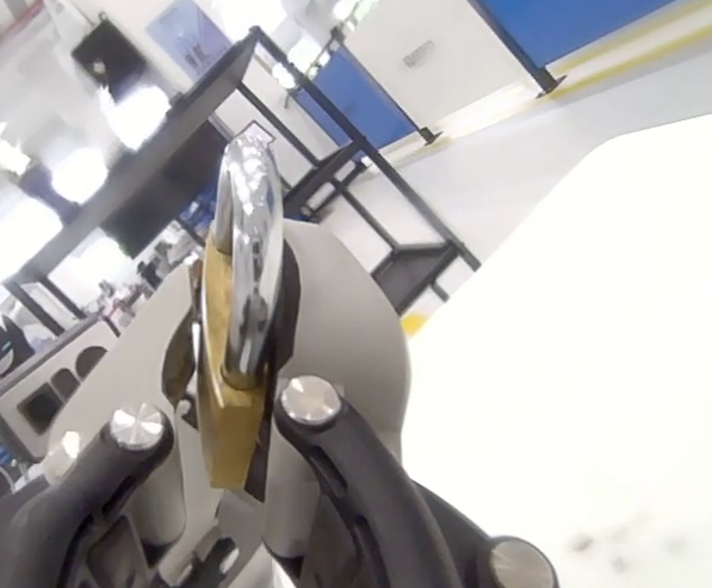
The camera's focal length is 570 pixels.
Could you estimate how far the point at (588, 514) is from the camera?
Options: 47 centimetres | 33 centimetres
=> 33 centimetres
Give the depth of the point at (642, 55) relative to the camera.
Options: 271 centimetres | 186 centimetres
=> 271 centimetres
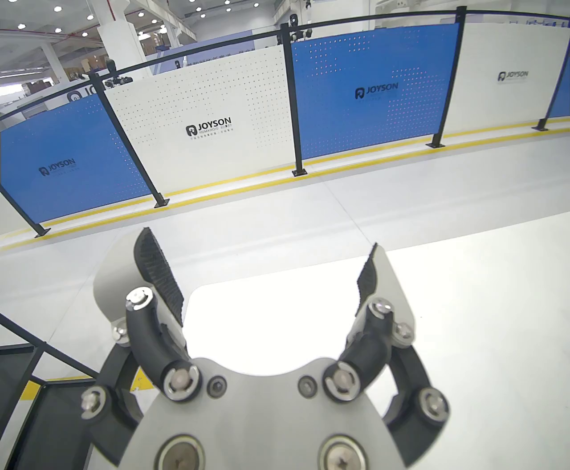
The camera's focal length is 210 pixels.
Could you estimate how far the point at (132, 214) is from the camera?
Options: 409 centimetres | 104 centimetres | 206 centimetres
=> 206 centimetres
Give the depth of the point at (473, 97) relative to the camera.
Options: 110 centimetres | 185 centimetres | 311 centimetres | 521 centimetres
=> 185 centimetres
